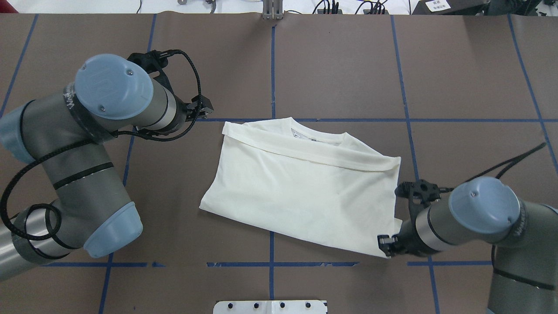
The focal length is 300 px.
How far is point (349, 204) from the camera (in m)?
0.795
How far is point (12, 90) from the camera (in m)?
0.921
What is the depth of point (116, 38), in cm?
99.4
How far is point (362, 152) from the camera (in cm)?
84.7
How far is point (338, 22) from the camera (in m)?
1.030
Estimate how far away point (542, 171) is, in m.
0.856
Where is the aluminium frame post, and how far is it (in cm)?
(273, 9), 99.2 cm
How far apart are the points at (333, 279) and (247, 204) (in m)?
0.282
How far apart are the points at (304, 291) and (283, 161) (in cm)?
33.3
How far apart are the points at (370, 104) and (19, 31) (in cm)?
116.3
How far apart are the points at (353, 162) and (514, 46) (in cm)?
70.4
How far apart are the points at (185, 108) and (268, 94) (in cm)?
40.7
